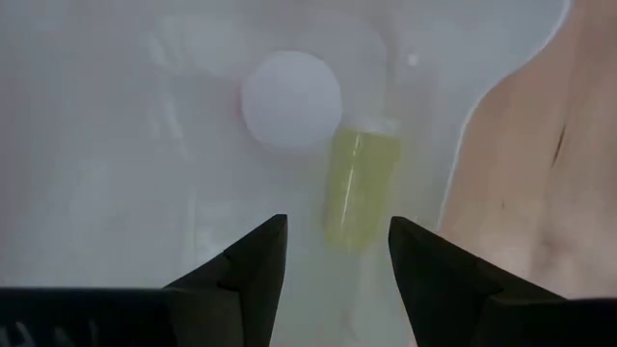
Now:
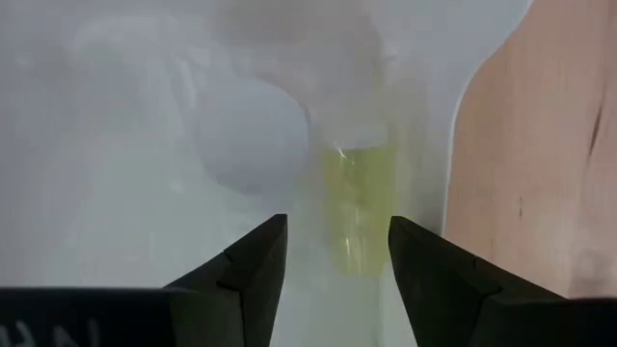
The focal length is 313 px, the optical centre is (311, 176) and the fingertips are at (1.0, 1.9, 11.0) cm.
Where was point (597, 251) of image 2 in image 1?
[552, 242]
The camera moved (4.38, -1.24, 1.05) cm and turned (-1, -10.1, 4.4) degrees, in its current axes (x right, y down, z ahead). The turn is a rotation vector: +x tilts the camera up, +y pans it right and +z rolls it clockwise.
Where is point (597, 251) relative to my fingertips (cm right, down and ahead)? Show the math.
Match in image 1: (552, 242)
Lens distortion: small
Without the rotation = (552, 242) rotated by (1, 10.1, -4.4) degrees = (659, 223)
Disparity in x = 659 - 597 = 62 px
Pixels from centre = 659 - 311 = 348 px
Depth = (focal length × move right - pixels from centre × move ahead) / disparity = (313 × 4.38 - 348 × 1.05) / 62 = (1370.94 - 365.4) / 62 = 1005.54 / 62 = 16.2 cm
Right of the camera ≈ 15.0 cm
Down from the camera ≈ 3.9 cm
Offset = (right, down, depth) - fingertips = (15.0, 3.9, 16.2) - (1.0, 1.9, 11.0) = (14.0, 2.0, 5.2) cm
Is that point where the fingertips would close? no
